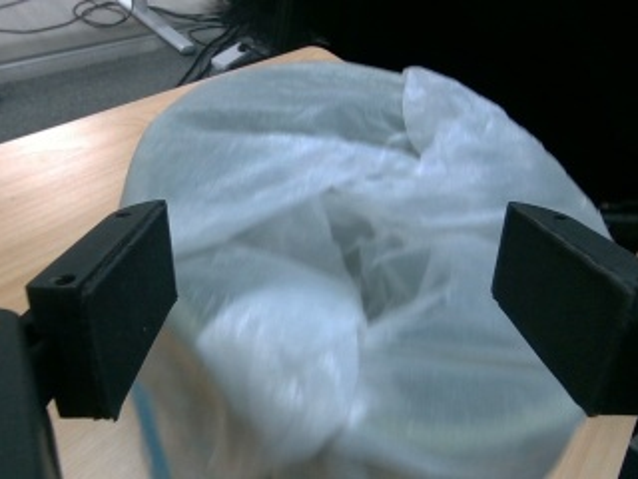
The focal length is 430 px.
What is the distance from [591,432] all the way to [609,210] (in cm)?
19.6

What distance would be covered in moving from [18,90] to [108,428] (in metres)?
1.550

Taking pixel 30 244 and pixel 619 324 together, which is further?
pixel 30 244

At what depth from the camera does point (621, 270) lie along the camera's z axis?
75 mm

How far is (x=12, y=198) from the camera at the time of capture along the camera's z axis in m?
0.385

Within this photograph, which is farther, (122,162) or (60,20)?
(60,20)

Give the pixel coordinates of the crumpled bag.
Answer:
(357,270)

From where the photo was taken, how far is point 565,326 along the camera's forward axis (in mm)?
84

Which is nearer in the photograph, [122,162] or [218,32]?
[122,162]

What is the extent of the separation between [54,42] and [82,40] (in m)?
0.100

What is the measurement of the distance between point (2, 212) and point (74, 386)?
38.8 centimetres

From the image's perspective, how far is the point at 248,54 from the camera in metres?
1.798

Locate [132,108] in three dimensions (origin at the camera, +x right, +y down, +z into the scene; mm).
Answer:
(-219, -154, 503)

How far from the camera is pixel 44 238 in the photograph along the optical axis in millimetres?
365

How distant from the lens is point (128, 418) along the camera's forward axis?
290 mm

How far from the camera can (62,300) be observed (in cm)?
6.7

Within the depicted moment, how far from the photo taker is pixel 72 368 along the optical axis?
7.1 centimetres

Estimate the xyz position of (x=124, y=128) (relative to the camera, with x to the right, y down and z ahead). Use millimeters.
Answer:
(-217, -124, 478)
